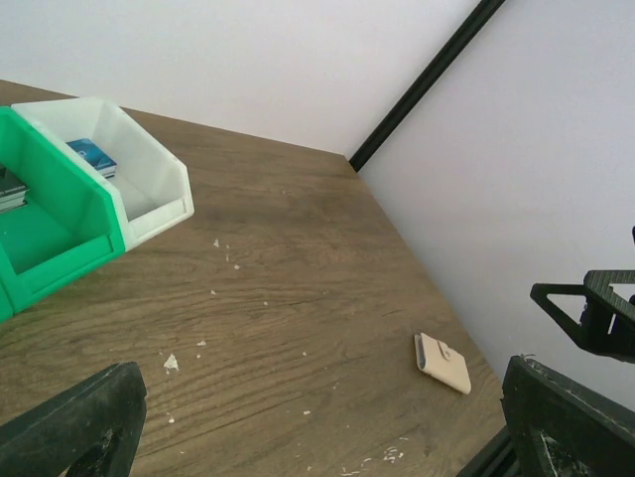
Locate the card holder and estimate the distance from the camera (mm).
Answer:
[443,363], 660 mm

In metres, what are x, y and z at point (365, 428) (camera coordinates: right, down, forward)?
(0.056, 0.238, 0.494)

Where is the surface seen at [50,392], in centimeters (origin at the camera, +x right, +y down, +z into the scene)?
(-23.0, 12.7, 32.6)

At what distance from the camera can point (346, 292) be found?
25.75 inches

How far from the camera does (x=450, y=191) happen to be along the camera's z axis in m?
0.90

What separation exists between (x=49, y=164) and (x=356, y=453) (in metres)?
0.47

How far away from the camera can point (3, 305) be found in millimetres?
311

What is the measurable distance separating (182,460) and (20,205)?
0.32m

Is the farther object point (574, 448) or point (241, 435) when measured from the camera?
point (241, 435)

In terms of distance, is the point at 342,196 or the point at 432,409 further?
the point at 342,196

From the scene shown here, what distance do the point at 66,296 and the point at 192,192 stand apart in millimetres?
253

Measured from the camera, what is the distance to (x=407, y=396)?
57.9cm

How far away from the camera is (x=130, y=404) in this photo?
88 millimetres

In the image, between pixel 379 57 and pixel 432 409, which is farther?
pixel 379 57

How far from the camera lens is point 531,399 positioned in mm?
82

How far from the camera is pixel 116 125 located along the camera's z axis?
500 millimetres

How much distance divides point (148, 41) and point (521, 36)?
28.09 inches

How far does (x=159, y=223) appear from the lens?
0.47 m
